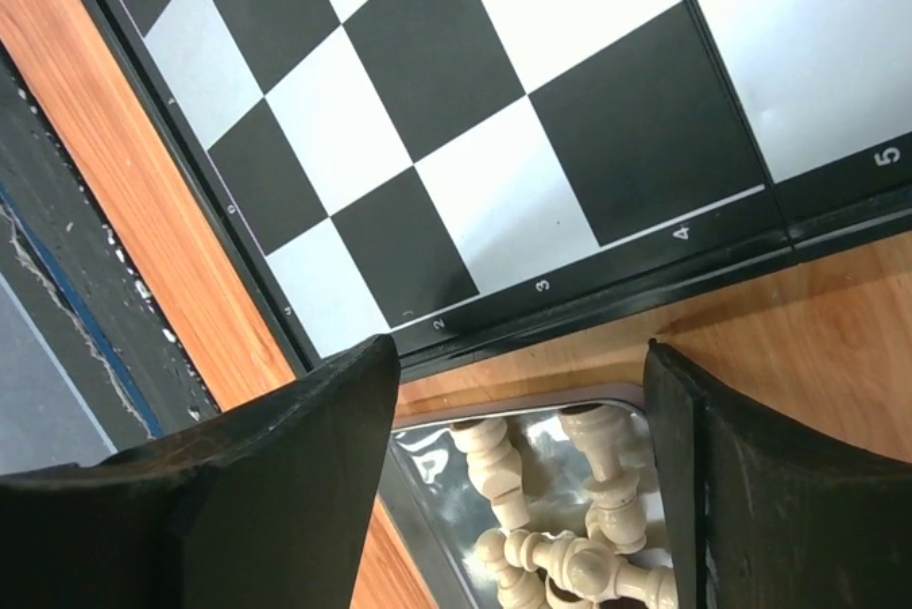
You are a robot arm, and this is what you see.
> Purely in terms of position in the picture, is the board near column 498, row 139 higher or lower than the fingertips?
Higher
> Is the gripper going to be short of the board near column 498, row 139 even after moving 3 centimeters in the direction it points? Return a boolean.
True
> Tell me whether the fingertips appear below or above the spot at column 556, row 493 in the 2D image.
Above
